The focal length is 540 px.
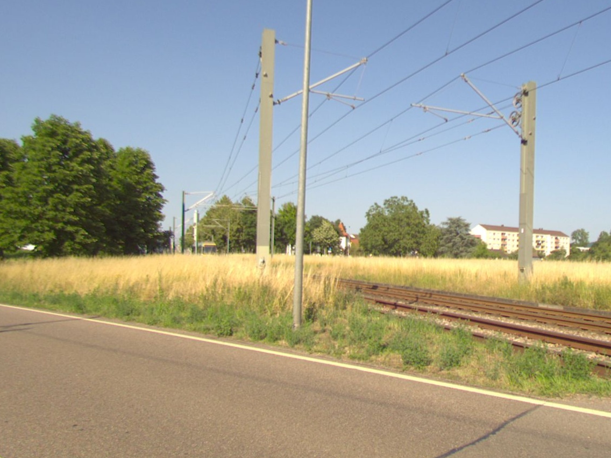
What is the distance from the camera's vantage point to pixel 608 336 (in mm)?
9038

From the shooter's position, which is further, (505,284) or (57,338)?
(505,284)

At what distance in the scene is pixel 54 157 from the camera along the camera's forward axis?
39.7 metres

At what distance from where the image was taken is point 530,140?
17.6 meters

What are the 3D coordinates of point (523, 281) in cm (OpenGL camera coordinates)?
(723, -169, -1703)

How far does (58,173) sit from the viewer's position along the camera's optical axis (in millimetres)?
40228

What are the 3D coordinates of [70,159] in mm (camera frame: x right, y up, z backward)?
(-16732, 4805, -41927)

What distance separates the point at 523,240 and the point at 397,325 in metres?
10.6

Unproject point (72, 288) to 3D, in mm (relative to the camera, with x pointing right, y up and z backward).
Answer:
(-7806, -2009, -19520)

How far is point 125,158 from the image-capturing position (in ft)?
156

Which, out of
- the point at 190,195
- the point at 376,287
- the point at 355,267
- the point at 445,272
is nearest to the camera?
the point at 445,272

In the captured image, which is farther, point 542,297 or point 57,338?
point 542,297

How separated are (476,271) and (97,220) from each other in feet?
101

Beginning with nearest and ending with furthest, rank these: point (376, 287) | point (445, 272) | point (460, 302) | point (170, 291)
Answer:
point (170, 291), point (460, 302), point (445, 272), point (376, 287)

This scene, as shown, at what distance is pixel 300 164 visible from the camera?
9292mm

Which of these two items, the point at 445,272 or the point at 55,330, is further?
the point at 445,272

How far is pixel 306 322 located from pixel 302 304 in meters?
1.96

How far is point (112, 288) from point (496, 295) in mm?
12132

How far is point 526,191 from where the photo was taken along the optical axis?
17.4 m

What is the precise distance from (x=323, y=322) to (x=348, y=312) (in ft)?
3.85

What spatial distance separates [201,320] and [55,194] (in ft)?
113

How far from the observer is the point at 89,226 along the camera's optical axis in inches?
1620

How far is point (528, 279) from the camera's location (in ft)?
54.1
